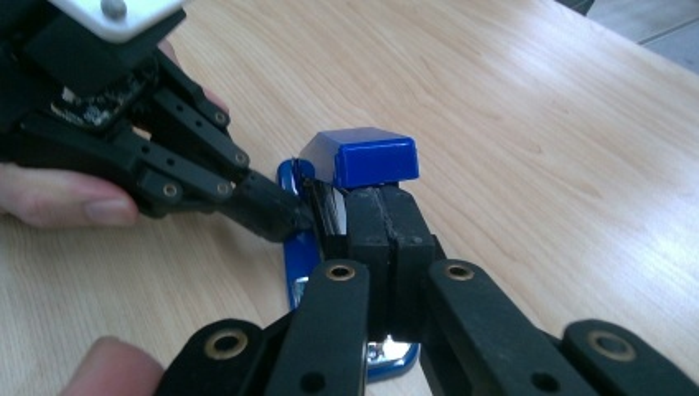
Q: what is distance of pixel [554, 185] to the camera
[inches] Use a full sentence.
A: Along the camera's viewing axis, pixel [554, 185] is 9.8 in out.
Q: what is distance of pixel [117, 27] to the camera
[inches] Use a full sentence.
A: Along the camera's viewing axis, pixel [117, 27] is 3.3 in out.
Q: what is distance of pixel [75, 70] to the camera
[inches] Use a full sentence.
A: Along the camera's viewing axis, pixel [75, 70] is 4.1 in out.
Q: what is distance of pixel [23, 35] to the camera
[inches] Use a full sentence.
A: Along the camera's viewing axis, pixel [23, 35] is 3.9 in out.
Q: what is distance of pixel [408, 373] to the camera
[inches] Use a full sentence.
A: Along the camera's viewing axis, pixel [408, 373] is 6.6 in out.
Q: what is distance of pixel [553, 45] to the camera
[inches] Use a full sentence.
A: Along the camera's viewing axis, pixel [553, 45] is 14.5 in out.
